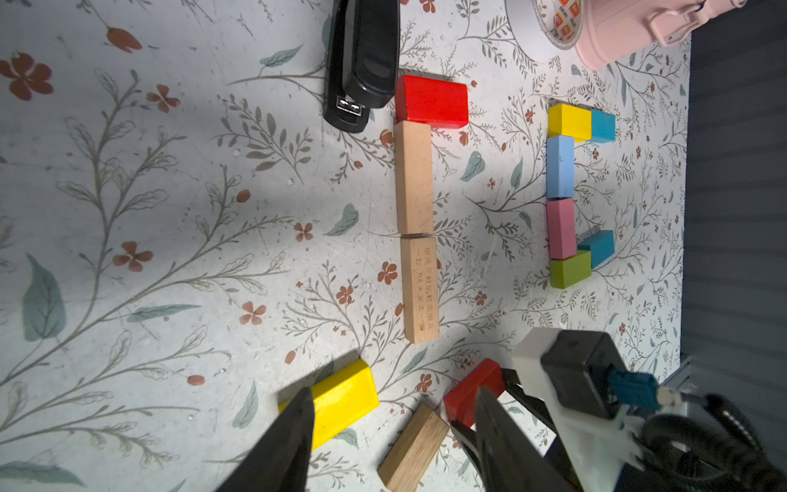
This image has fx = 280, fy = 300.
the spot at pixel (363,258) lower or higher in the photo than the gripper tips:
higher
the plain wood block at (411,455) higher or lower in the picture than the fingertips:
lower
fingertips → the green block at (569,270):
11.5 inches
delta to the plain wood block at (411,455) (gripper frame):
0.5 inches to the right; 5.4 inches down; 2.2 inches forward
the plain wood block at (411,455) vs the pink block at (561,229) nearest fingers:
the plain wood block
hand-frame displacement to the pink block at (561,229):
7.1 inches to the right; 1.2 inches down; 8.2 inches forward
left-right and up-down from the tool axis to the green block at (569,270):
7.8 inches to the right; 2.9 inches down
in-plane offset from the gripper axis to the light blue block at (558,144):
6.8 inches to the right; 1.8 inches up
